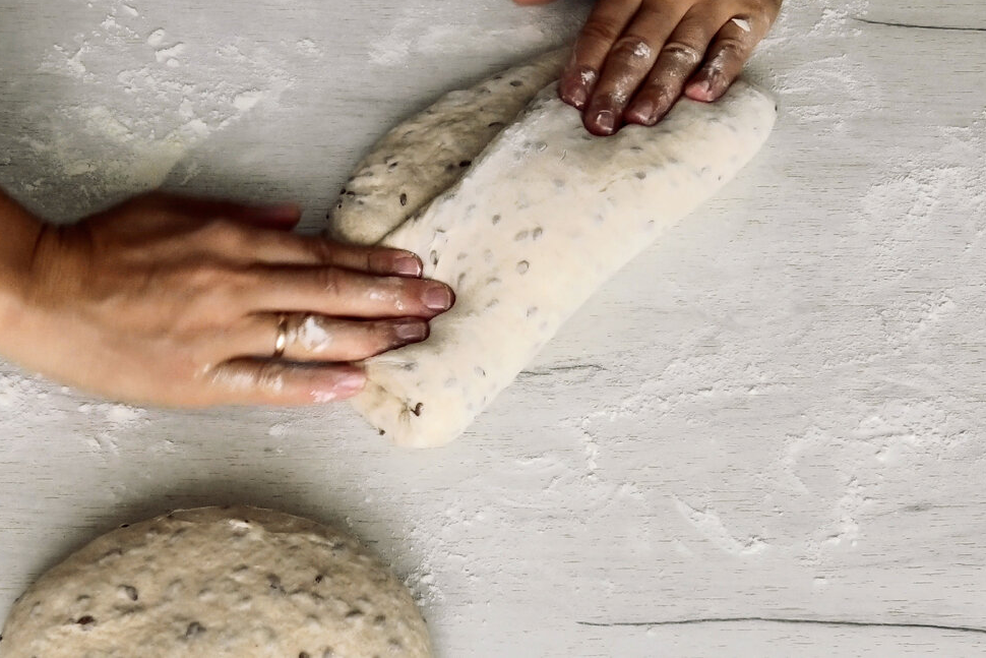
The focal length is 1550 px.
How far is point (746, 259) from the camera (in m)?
0.622
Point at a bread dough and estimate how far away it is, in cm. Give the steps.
Pixel: (539, 243)
Endpoints: (356, 404), (740, 81)
Span in the image = √((740 − 356)² + (404 − 81)²) = 502 px
Actual span ≈ 18.5 cm
Distance = focal length × actual span / span in the image = 1550 × 18.5 / 502 = 57.1 cm
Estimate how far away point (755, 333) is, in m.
0.609
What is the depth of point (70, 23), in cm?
66.0
